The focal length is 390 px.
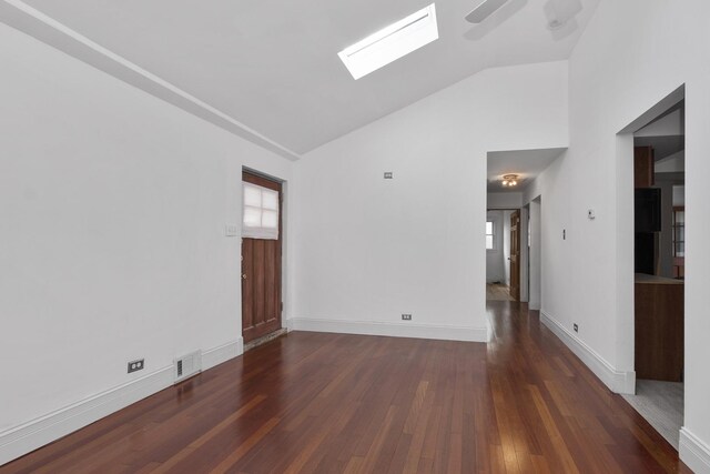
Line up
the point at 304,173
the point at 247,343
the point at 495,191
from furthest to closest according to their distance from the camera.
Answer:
the point at 495,191
the point at 304,173
the point at 247,343

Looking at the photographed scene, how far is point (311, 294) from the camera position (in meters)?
5.62

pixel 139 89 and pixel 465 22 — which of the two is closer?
pixel 139 89

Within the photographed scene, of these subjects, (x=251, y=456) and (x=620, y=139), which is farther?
(x=620, y=139)

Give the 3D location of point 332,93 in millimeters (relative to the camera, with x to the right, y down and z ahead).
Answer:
(-255, -1606, 4348)

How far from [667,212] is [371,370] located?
221 inches

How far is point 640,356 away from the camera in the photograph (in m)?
3.59

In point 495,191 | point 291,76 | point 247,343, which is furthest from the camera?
point 495,191

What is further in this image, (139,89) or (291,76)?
(291,76)

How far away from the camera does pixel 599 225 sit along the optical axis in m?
3.70

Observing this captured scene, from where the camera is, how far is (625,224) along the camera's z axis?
10.8ft

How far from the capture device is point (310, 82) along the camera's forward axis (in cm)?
398

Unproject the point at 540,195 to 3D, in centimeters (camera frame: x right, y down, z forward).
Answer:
(309, -68, 645)

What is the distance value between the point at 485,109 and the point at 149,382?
15.7 feet

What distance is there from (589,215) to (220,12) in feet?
12.5

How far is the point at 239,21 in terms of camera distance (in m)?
2.84

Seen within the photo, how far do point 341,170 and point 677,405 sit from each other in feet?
14.3

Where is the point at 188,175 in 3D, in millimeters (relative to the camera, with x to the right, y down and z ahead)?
(-1562, -571, 3625)

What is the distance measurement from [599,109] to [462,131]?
66.2 inches

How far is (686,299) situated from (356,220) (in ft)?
12.4

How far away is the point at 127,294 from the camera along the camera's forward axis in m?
2.98

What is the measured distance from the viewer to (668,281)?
11.9 ft

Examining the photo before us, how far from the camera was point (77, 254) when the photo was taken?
2.60 meters
